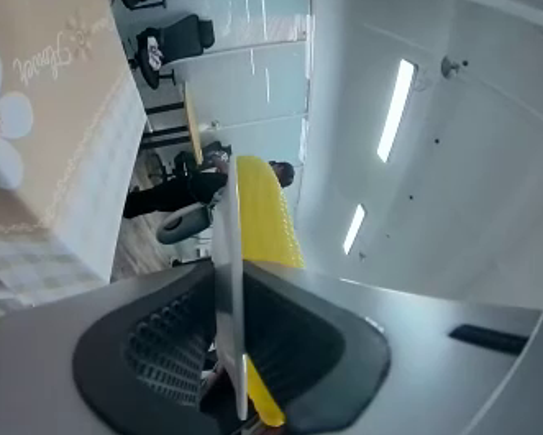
The straight-line distance between the surface at (177, 12) and the surface at (153, 164) is 7 feet.
The surface at (9, 251) sits 1 foot from the camera.
The camera sees the surface at (386, 87) at a depth of 9 feet.
